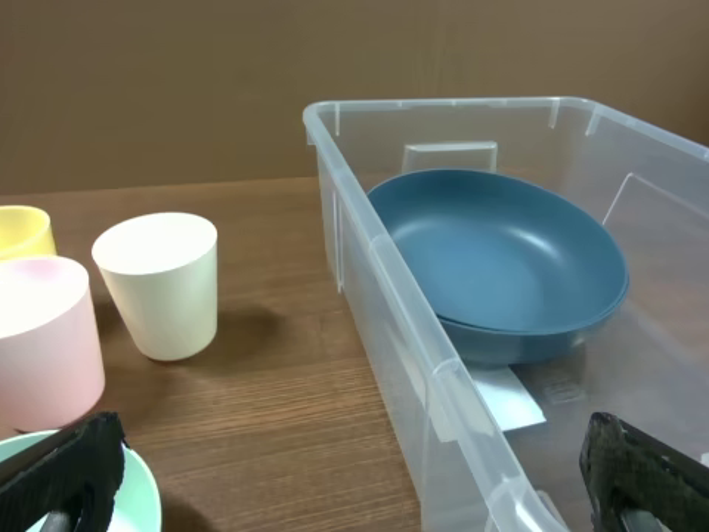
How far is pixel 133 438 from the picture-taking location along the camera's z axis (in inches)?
10.89

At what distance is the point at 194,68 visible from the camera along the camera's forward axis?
1.682ft

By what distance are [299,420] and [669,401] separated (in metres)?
0.24

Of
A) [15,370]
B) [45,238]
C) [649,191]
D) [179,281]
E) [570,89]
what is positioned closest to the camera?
[15,370]

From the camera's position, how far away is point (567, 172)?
464mm

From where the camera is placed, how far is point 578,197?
1.517 ft

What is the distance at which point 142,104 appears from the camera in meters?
0.52

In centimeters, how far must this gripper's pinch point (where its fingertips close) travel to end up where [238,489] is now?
18.8

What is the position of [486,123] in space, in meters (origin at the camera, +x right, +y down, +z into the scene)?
(0.119, -0.128, 0.430)

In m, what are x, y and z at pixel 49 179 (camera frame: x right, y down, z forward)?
(-0.344, -0.097, 0.538)

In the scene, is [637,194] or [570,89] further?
[570,89]

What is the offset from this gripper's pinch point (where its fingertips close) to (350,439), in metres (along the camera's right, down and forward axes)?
(-0.001, 0.068, 0.185)

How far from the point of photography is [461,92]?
59.4cm

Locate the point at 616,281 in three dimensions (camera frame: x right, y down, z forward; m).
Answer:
(0.175, 0.010, 0.318)

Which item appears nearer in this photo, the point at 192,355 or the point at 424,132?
the point at 192,355

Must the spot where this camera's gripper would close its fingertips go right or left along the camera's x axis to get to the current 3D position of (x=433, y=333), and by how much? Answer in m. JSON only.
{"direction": "right", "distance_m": 0.028}

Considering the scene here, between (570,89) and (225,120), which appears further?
(570,89)

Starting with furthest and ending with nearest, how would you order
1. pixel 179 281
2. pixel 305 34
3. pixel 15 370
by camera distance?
pixel 305 34 → pixel 179 281 → pixel 15 370

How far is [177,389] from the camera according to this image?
309 mm

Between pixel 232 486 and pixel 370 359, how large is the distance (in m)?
0.12

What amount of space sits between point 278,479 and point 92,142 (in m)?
0.45

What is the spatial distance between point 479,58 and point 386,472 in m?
0.50

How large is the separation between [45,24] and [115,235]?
0.982 feet

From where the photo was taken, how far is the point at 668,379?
0.33 meters

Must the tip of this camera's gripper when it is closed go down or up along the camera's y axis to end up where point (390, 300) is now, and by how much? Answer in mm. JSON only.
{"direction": "up", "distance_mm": 21}

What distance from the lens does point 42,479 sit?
72 mm

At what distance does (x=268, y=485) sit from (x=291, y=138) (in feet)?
1.38
